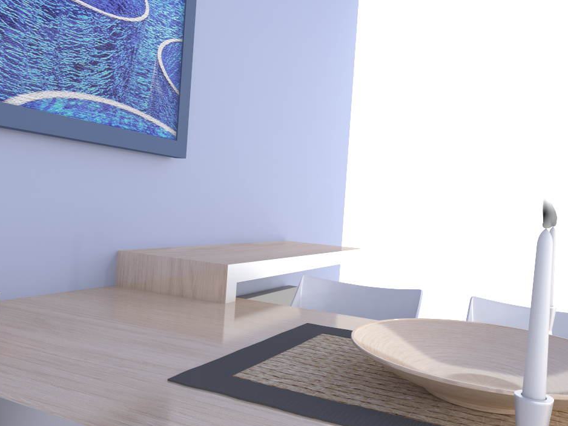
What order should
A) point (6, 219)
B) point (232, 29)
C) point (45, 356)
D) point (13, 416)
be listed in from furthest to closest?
point (232, 29) → point (6, 219) → point (45, 356) → point (13, 416)

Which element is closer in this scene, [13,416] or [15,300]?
[13,416]

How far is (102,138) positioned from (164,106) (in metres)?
0.33

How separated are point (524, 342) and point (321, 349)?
0.43 meters

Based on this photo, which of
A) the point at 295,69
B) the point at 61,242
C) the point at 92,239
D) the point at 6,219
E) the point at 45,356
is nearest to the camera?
the point at 45,356

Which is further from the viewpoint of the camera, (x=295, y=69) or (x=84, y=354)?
(x=295, y=69)

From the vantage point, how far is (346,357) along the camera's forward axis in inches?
45.4

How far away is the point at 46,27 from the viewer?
1.50 metres

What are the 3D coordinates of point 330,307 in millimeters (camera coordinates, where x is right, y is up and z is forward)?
(166, -340, 1927)

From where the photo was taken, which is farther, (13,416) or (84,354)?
(84,354)

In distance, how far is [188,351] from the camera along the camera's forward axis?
1.13m

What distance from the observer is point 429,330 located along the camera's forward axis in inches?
46.4

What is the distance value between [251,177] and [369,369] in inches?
66.8

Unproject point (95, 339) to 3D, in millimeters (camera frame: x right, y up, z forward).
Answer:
(-410, -274, 1175)

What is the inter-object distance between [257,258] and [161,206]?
17.3 inches

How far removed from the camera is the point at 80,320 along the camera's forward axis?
1.34m

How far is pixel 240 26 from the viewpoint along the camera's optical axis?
98.0 inches

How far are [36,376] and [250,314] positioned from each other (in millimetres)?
706

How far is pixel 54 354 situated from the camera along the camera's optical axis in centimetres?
104

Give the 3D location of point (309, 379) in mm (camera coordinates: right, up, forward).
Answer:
(47, -306, 990)

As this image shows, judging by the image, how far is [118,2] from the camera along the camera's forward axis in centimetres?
173

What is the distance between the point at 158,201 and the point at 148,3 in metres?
0.71

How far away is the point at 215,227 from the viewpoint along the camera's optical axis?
242 cm
